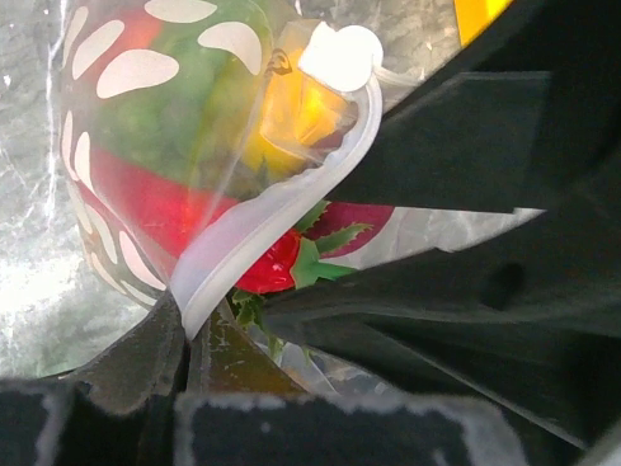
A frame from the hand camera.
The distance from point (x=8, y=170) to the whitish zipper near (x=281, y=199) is 27.7 centimeters.
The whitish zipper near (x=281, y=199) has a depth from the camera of 13.5 centimeters.
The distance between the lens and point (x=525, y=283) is 9.3 centimeters.
